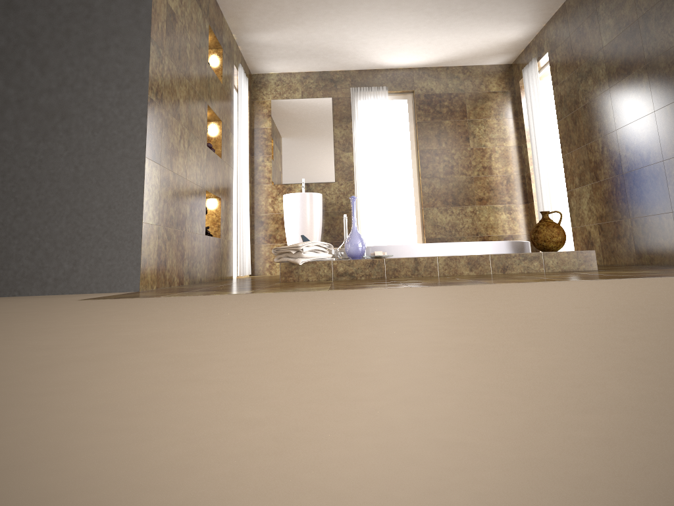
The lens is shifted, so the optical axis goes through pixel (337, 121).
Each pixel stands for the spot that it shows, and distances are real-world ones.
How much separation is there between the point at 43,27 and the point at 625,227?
4431mm

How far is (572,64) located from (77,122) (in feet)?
14.3

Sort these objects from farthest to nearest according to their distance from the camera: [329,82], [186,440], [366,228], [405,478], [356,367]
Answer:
[329,82] > [366,228] > [356,367] > [186,440] > [405,478]

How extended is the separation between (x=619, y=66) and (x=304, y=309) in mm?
4058

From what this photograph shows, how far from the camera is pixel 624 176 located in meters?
4.53

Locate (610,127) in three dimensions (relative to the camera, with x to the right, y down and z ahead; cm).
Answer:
(227, 5, 473)

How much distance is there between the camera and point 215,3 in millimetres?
5200

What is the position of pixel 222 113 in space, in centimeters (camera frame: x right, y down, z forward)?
(-107, -8, 534)

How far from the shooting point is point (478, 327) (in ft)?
2.86

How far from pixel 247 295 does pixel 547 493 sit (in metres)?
2.00

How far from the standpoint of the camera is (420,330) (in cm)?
87

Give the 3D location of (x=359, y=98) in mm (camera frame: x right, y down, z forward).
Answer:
(277, -296, 7157)

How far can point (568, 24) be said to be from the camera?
5497 mm

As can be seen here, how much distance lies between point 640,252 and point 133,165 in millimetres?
3717

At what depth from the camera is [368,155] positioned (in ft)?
22.9

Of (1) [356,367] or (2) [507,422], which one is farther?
(1) [356,367]

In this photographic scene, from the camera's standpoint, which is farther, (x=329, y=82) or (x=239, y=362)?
(x=329, y=82)

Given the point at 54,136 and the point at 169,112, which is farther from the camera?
the point at 169,112

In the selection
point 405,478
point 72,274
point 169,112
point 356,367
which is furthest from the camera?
point 169,112

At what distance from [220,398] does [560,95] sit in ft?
19.1

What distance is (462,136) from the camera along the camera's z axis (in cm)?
707

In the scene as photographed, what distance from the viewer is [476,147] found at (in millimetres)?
7030

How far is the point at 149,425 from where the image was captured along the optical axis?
1.29ft
